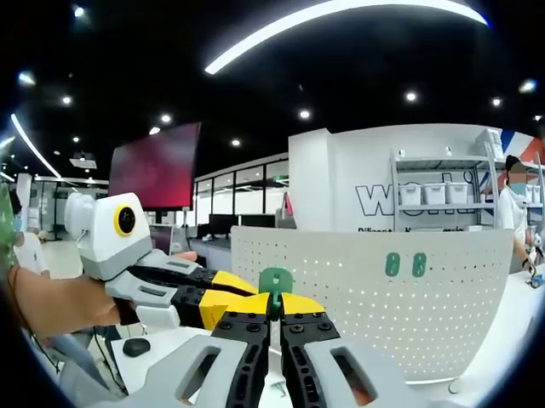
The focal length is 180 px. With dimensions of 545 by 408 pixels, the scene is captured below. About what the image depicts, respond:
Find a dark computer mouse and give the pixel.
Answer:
(134, 347)

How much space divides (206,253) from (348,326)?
96.86 inches

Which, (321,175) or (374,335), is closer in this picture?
(374,335)

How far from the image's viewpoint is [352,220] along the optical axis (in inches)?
100.23

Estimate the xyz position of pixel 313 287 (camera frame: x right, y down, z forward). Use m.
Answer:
(0.082, 0.164, 0.352)

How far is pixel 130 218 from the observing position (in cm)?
11.9

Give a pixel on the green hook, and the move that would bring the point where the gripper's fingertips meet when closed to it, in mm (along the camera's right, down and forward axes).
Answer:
(276, 281), offset (-10, -6, -9)

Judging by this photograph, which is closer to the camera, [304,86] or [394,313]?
[394,313]

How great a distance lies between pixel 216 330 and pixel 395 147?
9.740 ft

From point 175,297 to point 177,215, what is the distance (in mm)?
6848

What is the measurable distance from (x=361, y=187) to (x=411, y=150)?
3.400ft

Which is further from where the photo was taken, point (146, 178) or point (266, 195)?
point (266, 195)

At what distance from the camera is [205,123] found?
327.3 centimetres

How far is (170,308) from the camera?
0.094 metres

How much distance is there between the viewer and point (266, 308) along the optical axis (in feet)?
0.282

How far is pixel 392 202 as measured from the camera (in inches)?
86.38

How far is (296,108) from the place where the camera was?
112.91 inches

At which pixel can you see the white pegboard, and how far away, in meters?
[367,297], 0.281 meters

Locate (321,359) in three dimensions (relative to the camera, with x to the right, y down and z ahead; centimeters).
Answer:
(1.6, 5.0, 4.4)

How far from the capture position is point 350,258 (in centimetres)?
30.9

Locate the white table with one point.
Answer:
[153,357]
